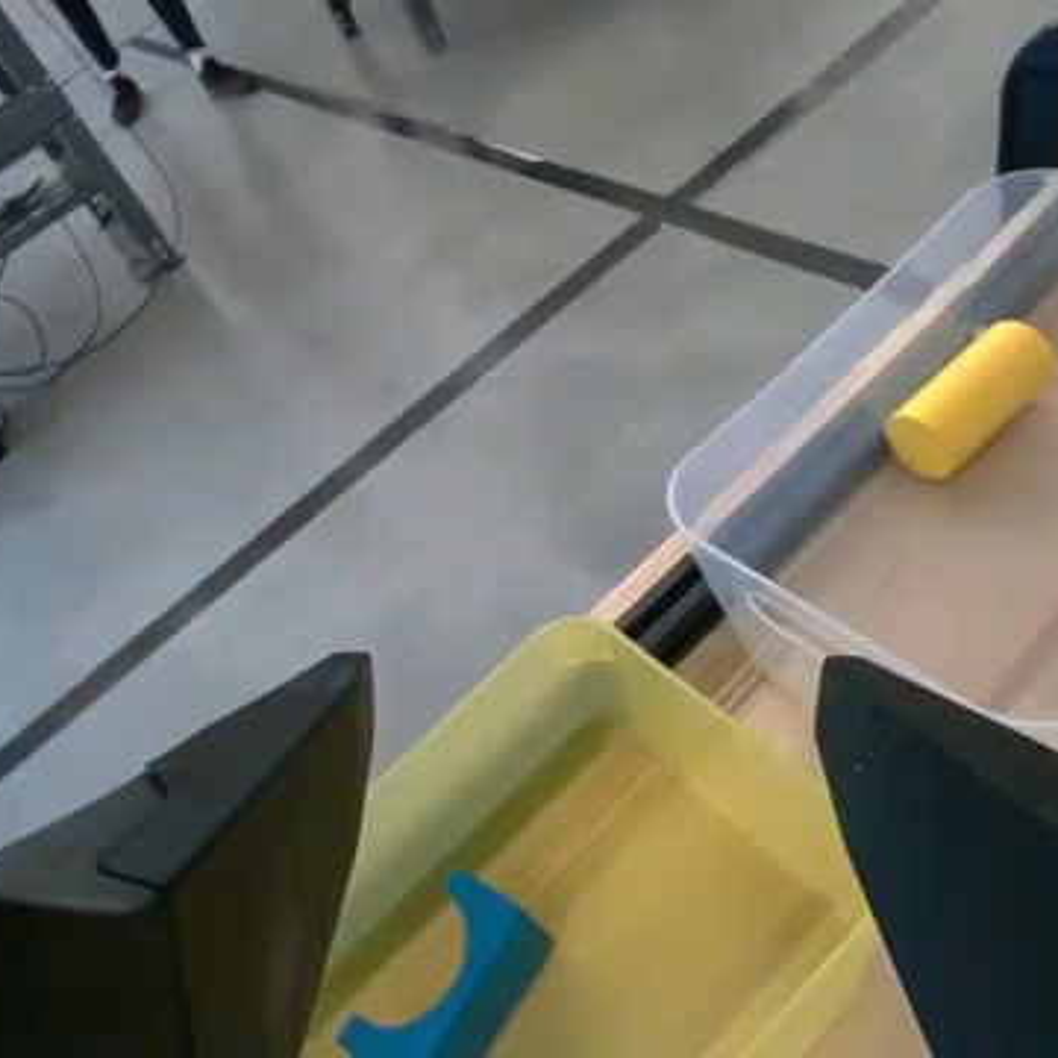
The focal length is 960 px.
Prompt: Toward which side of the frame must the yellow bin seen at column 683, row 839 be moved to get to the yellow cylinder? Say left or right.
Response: right

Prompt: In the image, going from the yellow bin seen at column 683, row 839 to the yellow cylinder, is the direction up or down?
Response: up

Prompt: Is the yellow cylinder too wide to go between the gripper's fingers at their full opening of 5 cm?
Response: Nope

